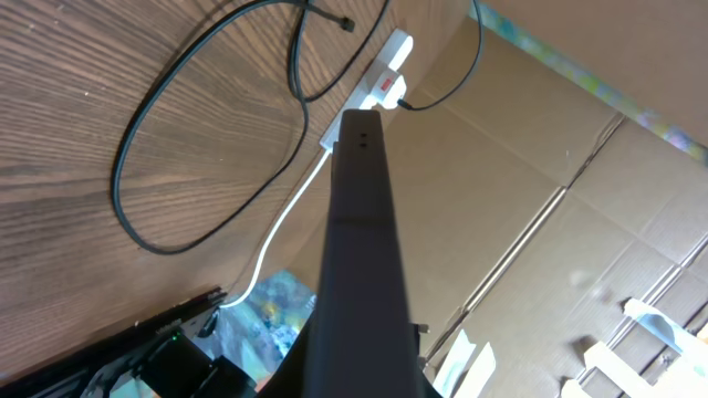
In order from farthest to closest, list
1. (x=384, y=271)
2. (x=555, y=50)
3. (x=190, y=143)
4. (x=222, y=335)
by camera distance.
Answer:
(x=222, y=335), (x=555, y=50), (x=190, y=143), (x=384, y=271)

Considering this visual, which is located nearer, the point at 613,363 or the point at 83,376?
the point at 83,376

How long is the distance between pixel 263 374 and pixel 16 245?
956mm

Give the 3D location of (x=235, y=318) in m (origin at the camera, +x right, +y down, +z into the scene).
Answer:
(-0.350, 0.348, 1.045)

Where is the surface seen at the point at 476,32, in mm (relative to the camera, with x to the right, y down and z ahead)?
(307, -423, 906)

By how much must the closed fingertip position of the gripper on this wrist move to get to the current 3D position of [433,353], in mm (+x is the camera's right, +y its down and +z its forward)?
(207, 373, 853)

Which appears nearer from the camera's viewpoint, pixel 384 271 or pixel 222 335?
pixel 384 271

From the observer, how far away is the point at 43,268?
0.783 feet

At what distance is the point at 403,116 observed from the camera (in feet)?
3.089

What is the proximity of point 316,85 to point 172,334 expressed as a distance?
34.1 centimetres

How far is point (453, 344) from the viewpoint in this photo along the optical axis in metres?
0.940

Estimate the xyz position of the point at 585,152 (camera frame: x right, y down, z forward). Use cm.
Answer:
(56.6, -11.7, 87.6)

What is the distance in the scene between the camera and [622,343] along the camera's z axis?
2.893 ft

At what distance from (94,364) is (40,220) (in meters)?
0.193

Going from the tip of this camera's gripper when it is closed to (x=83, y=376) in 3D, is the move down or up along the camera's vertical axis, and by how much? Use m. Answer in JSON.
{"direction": "down", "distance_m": 0.129}

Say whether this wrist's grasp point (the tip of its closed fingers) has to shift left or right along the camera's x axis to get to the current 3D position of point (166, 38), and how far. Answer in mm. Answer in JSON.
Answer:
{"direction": "left", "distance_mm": 109}

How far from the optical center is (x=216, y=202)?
0.390 metres

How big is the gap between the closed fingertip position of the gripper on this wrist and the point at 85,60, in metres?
0.186

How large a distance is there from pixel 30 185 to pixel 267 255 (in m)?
0.536

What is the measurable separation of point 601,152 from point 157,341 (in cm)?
98.7

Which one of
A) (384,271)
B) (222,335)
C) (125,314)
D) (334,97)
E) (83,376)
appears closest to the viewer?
(384,271)

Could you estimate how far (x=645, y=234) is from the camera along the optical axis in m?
0.863

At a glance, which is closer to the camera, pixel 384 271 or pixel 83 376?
pixel 384 271

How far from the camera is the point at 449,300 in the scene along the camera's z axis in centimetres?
93.8

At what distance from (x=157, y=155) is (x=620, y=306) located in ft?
3.455

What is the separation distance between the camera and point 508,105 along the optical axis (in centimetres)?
89.9

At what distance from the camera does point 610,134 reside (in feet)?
2.853
